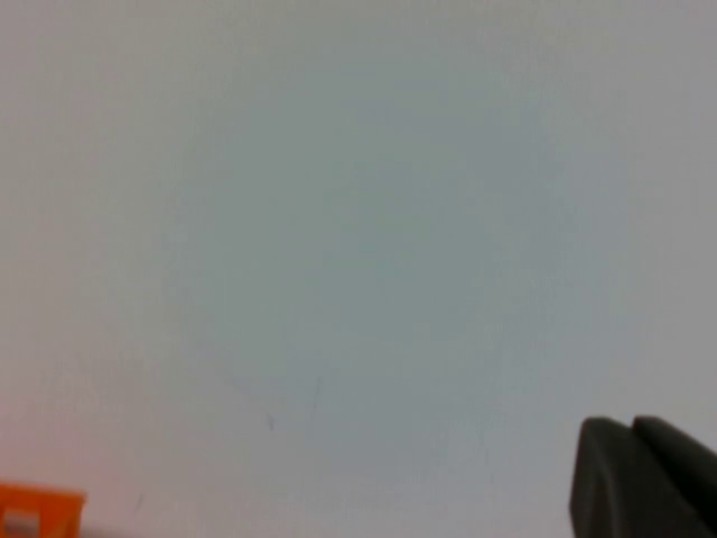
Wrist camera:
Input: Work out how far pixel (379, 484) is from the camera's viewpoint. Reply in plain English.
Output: About 64 cm.
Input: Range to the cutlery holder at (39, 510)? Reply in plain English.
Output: Looks like 56 cm.
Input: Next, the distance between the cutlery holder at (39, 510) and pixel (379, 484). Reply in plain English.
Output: Close to 29 cm.
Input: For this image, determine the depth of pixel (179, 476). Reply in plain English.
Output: I'd say 63 cm.
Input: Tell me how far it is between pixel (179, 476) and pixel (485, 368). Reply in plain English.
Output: It comes to 30 cm.
